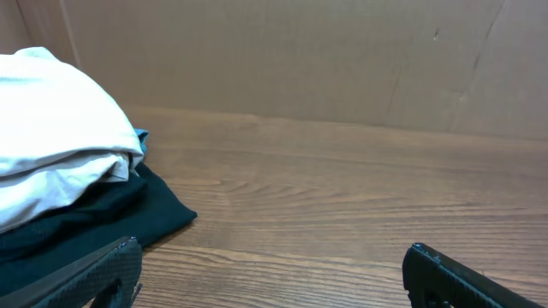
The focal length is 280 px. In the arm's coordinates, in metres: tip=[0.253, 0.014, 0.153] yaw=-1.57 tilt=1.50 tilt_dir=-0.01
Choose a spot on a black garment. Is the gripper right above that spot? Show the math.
Black garment: pixel (145, 218)
Where the gripper would land: below the picture
Offset right in the picture ~ -0.122 m
Offset up in the picture ~ 0.150 m
Picture right, in the arm's axes = (cos(yaw), sin(yaw)) = (cos(-1.57), sin(-1.57)) = (0.001, -1.000)
Picture up, in the arm's axes = (-sin(yaw), cos(yaw)) = (1.000, 0.001)
Move = offset right * picture right + offset up * picture up = -0.122 * (0.001, -1.000) + 0.150 * (1.000, 0.001) = (0.150, 0.122) m
Goal = tip + move = (0.253, 0.014) + (0.150, 0.122) = (0.403, 0.136) m
Distance to move = sqrt(0.150**2 + 0.122**2) = 0.193 m
Lined up (within 0.02 m)? 0.193 >= 0.02, so no
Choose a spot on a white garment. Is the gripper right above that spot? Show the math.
White garment: pixel (69, 140)
Where the gripper would land: below the picture
Offset right in the picture ~ -0.175 m
Offset up in the picture ~ 0.149 m
Picture right, in the arm's axes = (cos(yaw), sin(yaw)) = (cos(-1.57), sin(-1.57)) = (0.001, -1.000)
Picture up, in the arm's axes = (-sin(yaw), cos(yaw)) = (1.000, 0.001)
Move = offset right * picture right + offset up * picture up = -0.175 * (0.001, -1.000) + 0.149 * (1.000, 0.001) = (0.149, 0.175) m
Goal = tip + move = (0.253, 0.014) + (0.149, 0.175) = (0.402, 0.189) m
Distance to move = sqrt(0.149**2 + 0.175**2) = 0.230 m
Lined up (within 0.02 m)? 0.230 >= 0.02, so no
